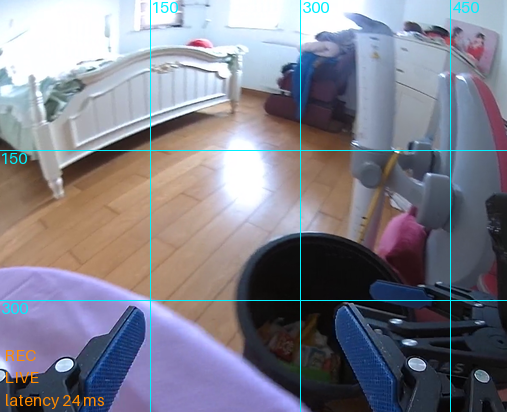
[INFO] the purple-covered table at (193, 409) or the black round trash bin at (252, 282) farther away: the black round trash bin
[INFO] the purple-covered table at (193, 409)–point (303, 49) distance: 261.0 cm
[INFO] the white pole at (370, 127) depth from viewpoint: 46.3 cm
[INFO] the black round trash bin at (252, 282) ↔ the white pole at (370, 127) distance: 36.3 cm
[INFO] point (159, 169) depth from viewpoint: 146.8 cm
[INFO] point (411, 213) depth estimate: 62.7 cm
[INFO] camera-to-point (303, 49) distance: 212.5 cm
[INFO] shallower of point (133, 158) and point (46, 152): point (46, 152)
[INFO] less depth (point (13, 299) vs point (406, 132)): point (13, 299)
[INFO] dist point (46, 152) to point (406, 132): 233.6 cm
